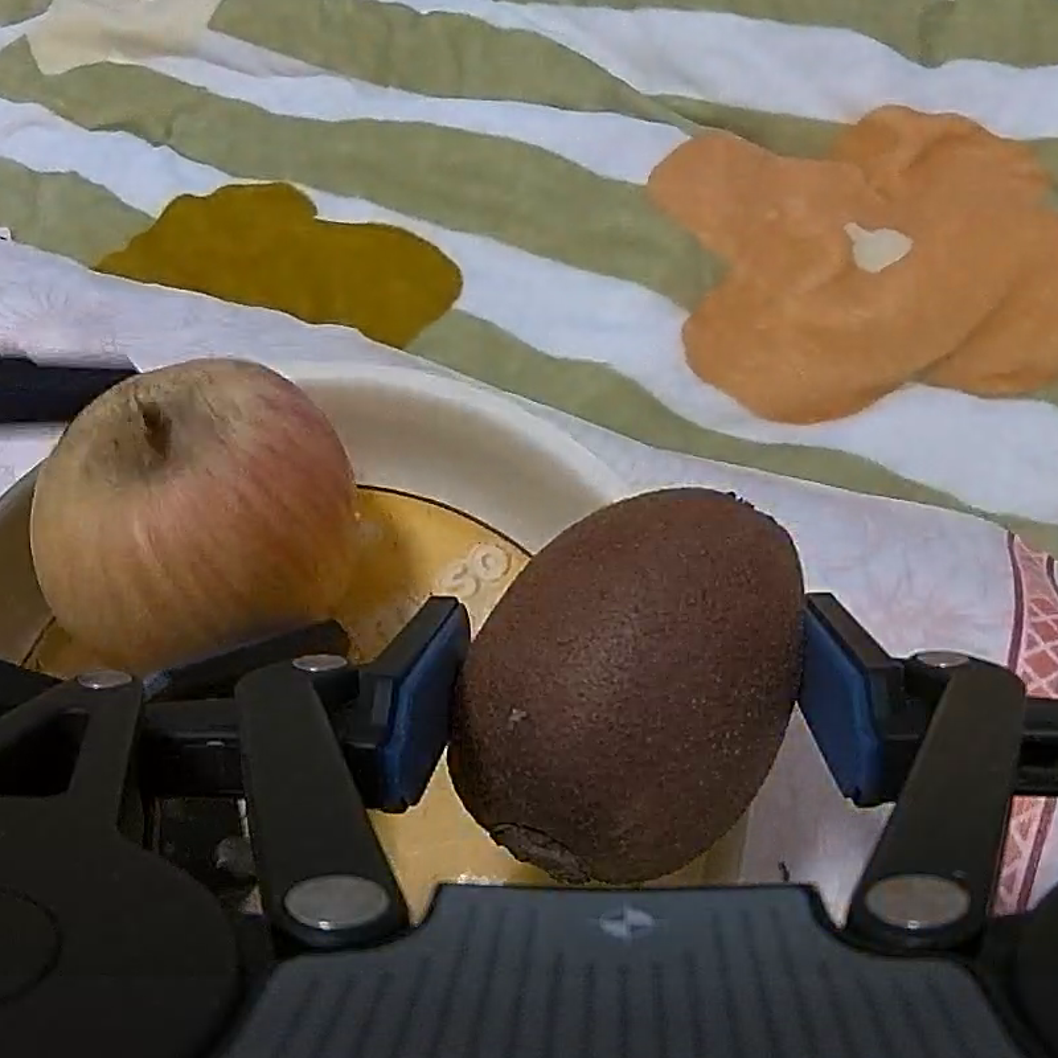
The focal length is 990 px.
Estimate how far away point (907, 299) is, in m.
0.510
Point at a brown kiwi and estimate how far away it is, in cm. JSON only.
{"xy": [626, 688], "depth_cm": 11.5}
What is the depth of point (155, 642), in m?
0.173
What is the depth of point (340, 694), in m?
0.100
